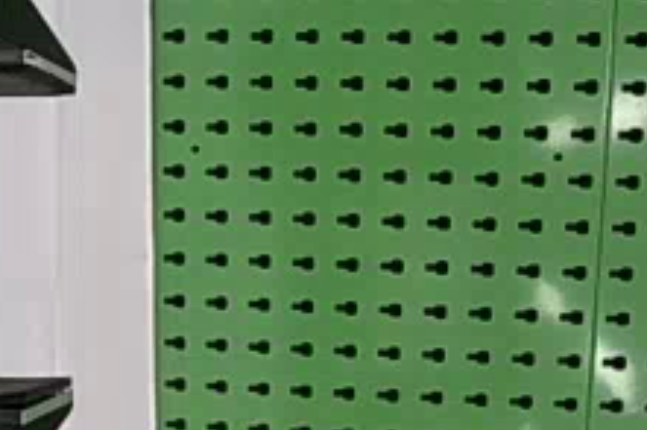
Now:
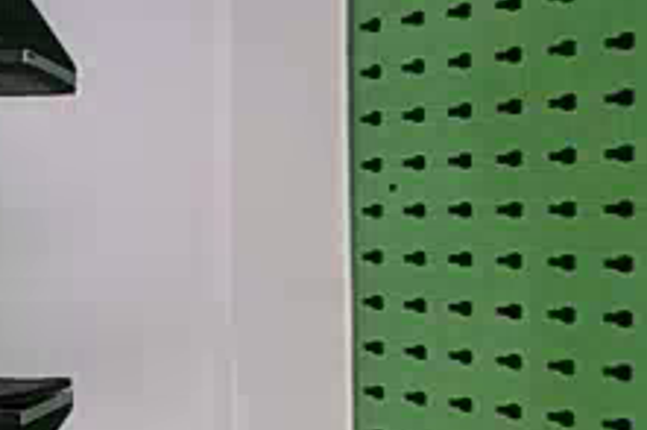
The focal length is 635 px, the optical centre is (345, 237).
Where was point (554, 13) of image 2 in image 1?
[345, 1]
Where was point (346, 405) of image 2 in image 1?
[150, 357]
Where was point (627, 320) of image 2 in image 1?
[400, 266]
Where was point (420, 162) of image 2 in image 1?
[222, 126]
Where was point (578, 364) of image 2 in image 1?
[361, 304]
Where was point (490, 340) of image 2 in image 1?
[287, 288]
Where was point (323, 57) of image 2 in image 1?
[129, 15]
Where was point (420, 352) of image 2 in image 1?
[221, 302]
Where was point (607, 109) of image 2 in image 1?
[388, 92]
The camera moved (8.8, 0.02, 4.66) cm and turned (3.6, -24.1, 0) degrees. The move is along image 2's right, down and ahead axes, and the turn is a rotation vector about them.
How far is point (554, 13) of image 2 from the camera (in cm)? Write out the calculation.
Match in image 1: (345, 1)
Lens distortion: small
Without the rotation = (345, 1) rotated by (-3.6, 24.1, 0) degrees = (626, 26)
Parallax in x = 626 - 554 = 72 px
Pixels from centre = 626 - 345 = 281 px
Depth = (focal length * move right - pixels from centre * move ahead) / parallax = (635 * 8.8 - 281 * 4.66) / 72 = (5588 - 1309.46) / 72 = 4278.54 / 72 = 59.4 cm
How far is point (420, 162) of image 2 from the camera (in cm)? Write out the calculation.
Match in image 1: (222, 126)
Lens distortion: small
Without the rotation = (222, 126) rotated by (-3.6, 24.1, 0) degrees = (493, 167)
Parallax in x = 493 - 420 = 73 px
Pixels from centre = 493 - 345 = 148 px
Depth = (focal length * move right - pixels from centre * move ahead) / parallax = (635 * 8.8 - 148 * 4.66) / 73 = (5588 - 689.68) / 73 = 4898.32 / 73 = 67.1 cm
